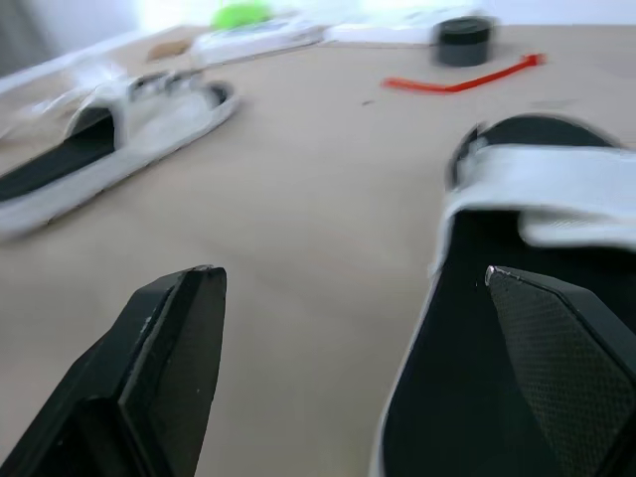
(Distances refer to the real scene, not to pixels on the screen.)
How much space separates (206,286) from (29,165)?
342 mm

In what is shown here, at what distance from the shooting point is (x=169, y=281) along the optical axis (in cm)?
7.7

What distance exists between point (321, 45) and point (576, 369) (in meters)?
0.57

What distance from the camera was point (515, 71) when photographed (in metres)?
0.36

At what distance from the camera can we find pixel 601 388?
61 millimetres

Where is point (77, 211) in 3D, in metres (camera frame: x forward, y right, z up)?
(0.307, -0.191, 0.026)

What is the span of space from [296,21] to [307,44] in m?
0.07

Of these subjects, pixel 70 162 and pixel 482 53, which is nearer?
pixel 70 162

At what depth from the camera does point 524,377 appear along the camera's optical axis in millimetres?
85

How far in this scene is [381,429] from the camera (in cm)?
11.9

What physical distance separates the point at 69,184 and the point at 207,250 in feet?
0.50

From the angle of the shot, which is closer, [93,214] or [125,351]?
[125,351]

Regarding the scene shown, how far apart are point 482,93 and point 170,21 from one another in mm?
772

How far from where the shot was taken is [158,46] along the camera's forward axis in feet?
2.37

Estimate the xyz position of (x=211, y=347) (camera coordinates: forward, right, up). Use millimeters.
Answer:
(84, -23, -22)

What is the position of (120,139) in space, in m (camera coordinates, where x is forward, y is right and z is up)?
(0.330, -0.168, 0.088)

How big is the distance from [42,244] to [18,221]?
33mm

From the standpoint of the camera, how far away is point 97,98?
1.110ft

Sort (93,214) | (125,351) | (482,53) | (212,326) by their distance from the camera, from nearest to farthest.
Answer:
(125,351)
(212,326)
(93,214)
(482,53)

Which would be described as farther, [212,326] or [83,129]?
[83,129]

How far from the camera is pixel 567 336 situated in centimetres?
6.9

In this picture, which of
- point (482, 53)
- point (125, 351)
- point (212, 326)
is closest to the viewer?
point (125, 351)

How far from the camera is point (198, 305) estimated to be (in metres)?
0.08
